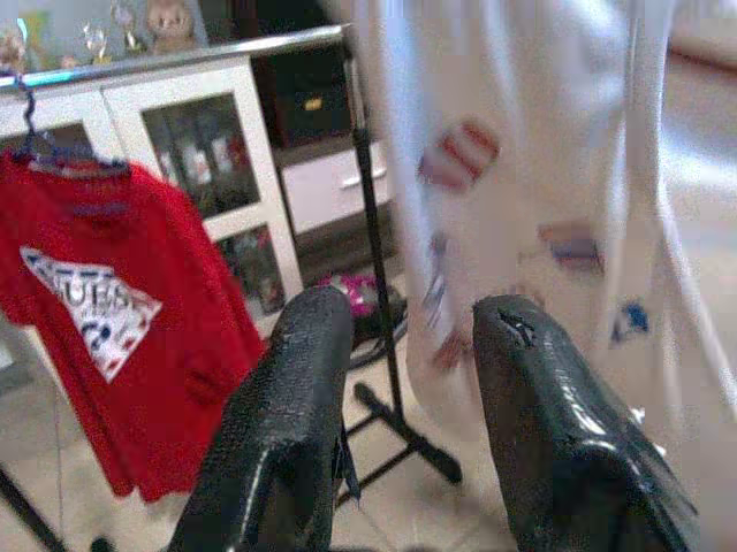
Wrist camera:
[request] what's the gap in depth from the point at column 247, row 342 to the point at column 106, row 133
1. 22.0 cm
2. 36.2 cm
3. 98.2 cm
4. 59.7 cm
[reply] 2
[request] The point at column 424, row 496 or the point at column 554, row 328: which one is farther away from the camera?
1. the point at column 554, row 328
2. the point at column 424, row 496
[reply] 2
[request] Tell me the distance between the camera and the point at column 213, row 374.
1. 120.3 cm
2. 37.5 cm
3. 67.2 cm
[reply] 3
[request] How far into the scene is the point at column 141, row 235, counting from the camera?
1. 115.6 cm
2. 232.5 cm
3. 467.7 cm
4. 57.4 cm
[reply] 4
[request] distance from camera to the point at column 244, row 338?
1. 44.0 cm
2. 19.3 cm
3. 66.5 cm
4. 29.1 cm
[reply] 3
